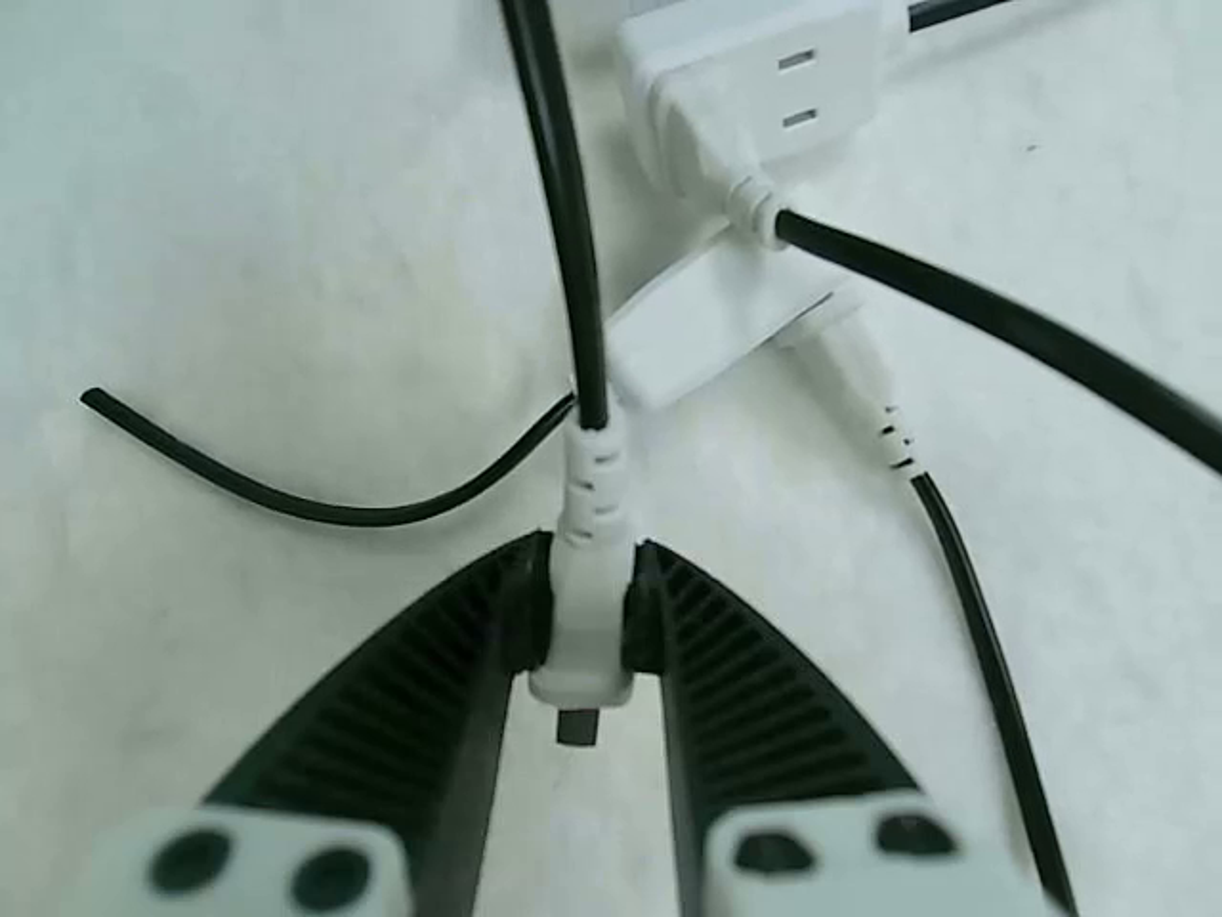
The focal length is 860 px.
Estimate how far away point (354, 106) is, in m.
0.200
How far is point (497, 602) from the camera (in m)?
0.118
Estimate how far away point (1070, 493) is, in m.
0.167
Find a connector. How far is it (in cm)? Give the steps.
Pixel: (583, 677)
Opposite edges: (550, 553), (634, 556)
Apparent size = √((634 - 550)² + (556 - 553)²) = 84 px
True size ≈ 1.2 cm
Depth = focal length · true size / apparent size = 860 · 1.2 / 84 = 12.3 cm
